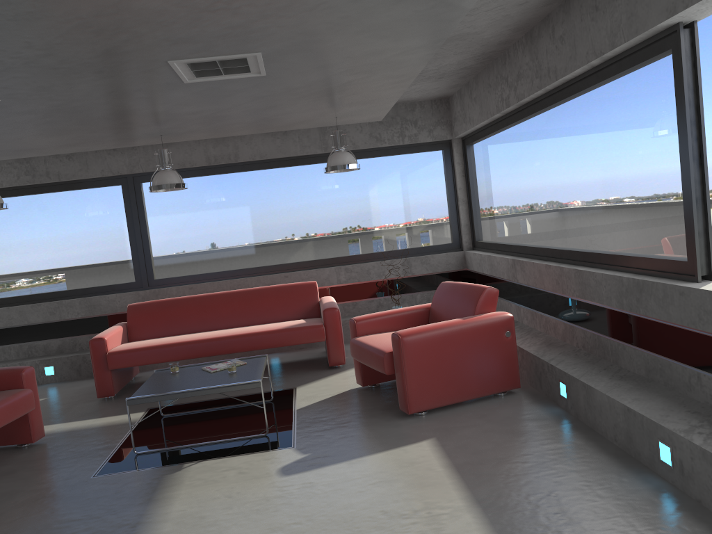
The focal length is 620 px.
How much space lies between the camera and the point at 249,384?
467cm

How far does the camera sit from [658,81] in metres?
3.87

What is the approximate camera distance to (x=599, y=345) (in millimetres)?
4697

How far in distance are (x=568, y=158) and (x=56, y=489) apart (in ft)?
15.3

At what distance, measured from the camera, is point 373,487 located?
361 centimetres

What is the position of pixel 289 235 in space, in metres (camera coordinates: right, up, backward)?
(-0.88, 0.42, -8.18)

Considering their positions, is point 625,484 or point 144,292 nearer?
point 625,484

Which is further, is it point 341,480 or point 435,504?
point 341,480

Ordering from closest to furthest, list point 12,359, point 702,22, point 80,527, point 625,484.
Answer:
point 625,484 < point 80,527 < point 12,359 < point 702,22

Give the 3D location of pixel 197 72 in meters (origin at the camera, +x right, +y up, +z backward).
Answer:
(-1.08, 1.32, -4.18)

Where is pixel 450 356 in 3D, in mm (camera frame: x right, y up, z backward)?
(731, -694, -4786)

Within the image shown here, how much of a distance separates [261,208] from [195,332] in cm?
192

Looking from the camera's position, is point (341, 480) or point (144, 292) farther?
point (144, 292)

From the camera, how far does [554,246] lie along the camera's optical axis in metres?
5.78

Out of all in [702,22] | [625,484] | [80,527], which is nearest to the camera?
[625,484]

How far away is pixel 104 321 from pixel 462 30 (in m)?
5.63

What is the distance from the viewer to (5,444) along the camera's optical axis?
5.11 meters

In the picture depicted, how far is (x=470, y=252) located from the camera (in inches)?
314

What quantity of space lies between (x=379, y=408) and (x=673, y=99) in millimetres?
3089

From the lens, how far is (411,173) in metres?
8.28

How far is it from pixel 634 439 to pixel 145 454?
339 centimetres

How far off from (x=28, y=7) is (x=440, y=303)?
156 inches

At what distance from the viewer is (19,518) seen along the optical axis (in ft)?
12.3
